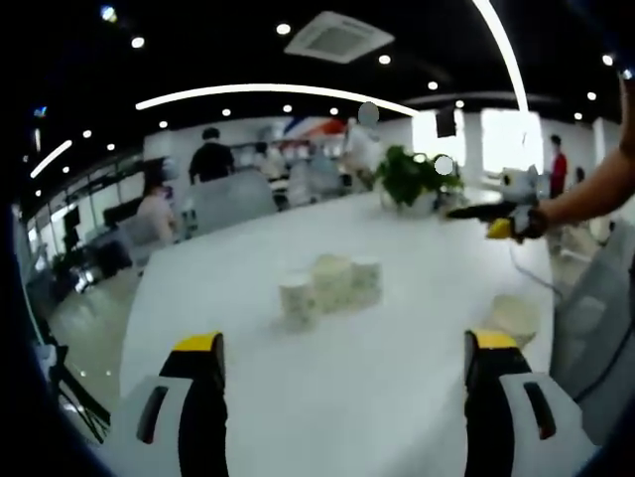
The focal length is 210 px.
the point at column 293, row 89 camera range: 3010 millimeters.
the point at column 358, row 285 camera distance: 338 millimeters.
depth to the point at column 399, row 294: 379 millimeters.
